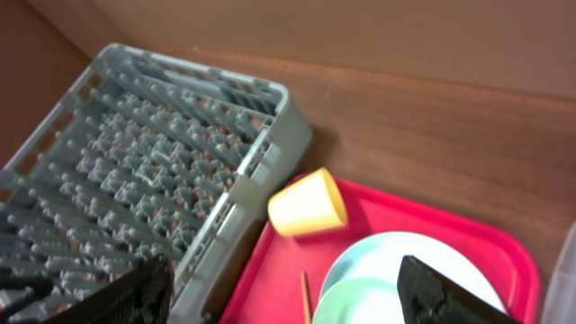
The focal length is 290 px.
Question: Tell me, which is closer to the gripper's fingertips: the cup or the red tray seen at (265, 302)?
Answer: The cup

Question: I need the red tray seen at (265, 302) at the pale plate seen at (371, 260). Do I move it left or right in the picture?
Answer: Right

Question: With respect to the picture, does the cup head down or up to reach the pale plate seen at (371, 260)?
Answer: Down

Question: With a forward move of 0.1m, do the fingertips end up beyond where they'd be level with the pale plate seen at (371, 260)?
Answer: No

